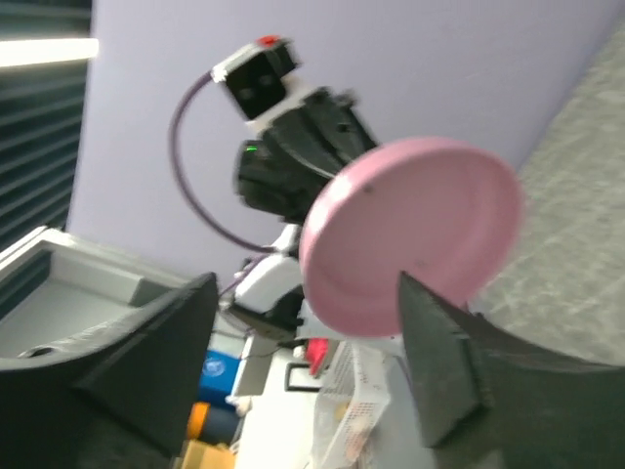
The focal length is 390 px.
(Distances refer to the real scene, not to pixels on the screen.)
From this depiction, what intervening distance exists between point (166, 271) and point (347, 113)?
32.37 inches

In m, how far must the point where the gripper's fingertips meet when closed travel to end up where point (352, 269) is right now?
0.054

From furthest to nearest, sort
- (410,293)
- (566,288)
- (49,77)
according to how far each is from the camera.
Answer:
(49,77), (566,288), (410,293)

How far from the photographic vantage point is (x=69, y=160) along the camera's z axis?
3.388 m

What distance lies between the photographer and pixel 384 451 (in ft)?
3.039

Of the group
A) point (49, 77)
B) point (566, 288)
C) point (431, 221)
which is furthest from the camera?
point (49, 77)

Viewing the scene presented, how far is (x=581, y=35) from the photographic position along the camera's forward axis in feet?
2.209

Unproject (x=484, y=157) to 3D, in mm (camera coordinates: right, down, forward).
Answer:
(72, -33, 167)

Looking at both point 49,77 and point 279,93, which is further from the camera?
point 49,77

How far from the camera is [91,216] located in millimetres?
907

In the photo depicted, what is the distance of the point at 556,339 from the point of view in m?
0.545

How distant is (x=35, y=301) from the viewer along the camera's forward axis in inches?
140.64

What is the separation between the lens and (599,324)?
1.603ft

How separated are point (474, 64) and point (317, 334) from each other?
0.562 meters

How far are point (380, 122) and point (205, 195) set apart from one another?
1.357 ft

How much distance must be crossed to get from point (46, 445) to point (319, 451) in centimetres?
131.0

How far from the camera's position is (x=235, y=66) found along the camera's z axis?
0.880ft

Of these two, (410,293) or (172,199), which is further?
(172,199)

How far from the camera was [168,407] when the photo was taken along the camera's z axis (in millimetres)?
103

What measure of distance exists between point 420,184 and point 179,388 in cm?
13.2

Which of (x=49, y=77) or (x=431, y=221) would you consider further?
(x=49, y=77)

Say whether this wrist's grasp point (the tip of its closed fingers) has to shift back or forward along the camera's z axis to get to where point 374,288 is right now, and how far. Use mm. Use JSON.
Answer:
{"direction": "forward", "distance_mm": 62}

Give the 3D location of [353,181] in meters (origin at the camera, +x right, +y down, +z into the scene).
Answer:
(0.013, -0.021, 0.155)

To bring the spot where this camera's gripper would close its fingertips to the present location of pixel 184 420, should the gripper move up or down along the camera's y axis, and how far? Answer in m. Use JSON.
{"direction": "down", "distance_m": 0.038}

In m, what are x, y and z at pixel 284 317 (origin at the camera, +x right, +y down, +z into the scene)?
(-0.055, 0.131, 0.597)

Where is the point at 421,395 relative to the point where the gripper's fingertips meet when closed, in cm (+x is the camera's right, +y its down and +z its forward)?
(3.6, 3.0, -3.5)

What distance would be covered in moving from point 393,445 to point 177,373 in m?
0.942
